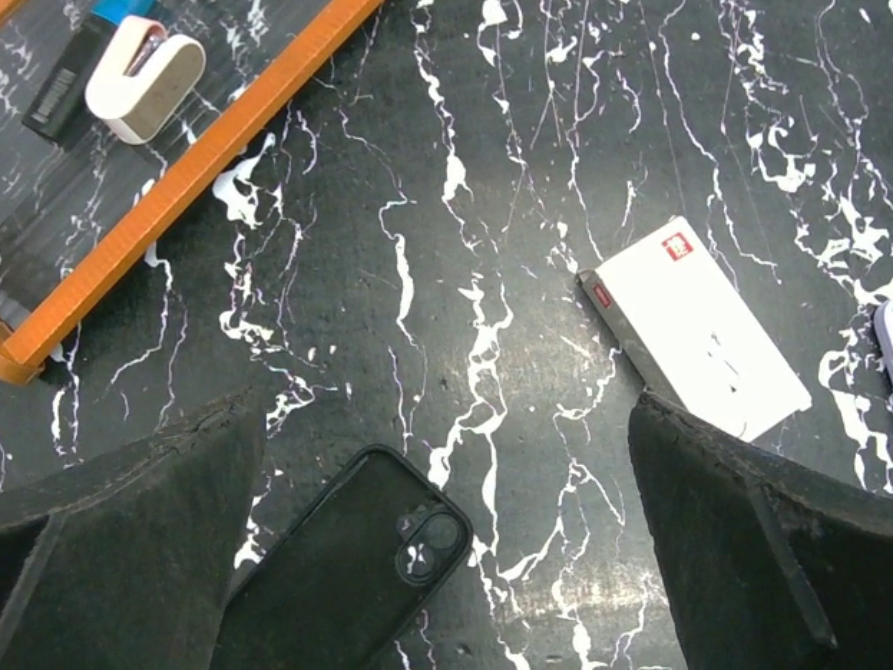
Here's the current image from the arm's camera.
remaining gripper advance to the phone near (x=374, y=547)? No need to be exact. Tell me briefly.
Estimated 0.04 metres.

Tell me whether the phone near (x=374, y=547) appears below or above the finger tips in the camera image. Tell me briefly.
The phone near (x=374, y=547) appears below the finger tips in the camera image.

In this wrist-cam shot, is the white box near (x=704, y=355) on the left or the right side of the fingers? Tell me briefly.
Going by the photo, right.

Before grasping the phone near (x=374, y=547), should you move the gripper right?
Nope

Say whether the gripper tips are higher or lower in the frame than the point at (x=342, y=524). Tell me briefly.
The gripper tips are higher in the frame.

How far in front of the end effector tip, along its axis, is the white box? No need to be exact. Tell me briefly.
Close to 0.10 metres.

